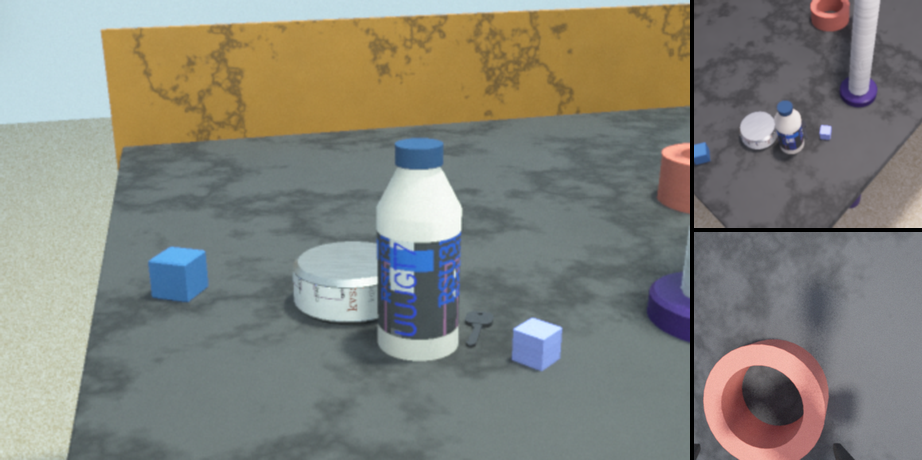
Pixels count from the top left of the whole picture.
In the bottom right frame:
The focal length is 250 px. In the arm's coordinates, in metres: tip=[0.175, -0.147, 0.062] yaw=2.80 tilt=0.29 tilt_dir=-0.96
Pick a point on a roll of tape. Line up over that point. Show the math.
Roll of tape: pixel (747, 427)
Going straight down, the gripper lands at: (799, 391)
Gap right in the image: about -0.048 m
Gap up in the image: about -0.033 m
Image right, in the arm's axes = (cos(yaw), sin(yaw)) = (cos(2.80), sin(2.80)) = (-0.942, 0.335)
Image up, in the arm's axes = (-sin(yaw), cos(yaw)) = (-0.335, -0.942)
Move = gap right * image right + gap up * image up = -0.048 * (-0.942, 0.335) + (-0.033) * (-0.335, -0.942) = (0.056, 0.015) m
Goal = tip + move = (0.175, -0.147) + (0.056, 0.015) = (0.231, -0.132) m
Distance to move = sqrt(0.056^2 + 0.015^2) = 0.058 m
Lined up before moving (within 0.02 m)? 0.058 >= 0.02, so no
